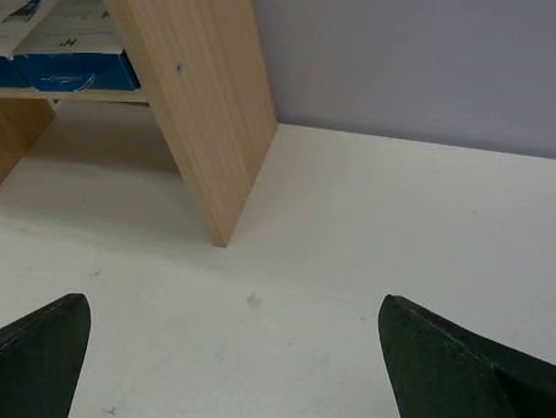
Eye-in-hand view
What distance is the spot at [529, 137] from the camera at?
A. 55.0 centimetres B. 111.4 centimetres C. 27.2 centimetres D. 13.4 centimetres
A

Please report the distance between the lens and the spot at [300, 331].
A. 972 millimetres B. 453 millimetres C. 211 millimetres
B

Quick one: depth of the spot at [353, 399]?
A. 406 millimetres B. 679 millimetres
A

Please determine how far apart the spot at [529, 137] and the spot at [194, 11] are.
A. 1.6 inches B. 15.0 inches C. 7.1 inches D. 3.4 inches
B

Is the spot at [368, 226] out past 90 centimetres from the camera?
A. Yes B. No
B

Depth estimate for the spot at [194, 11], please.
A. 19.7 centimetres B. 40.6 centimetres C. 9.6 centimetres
B

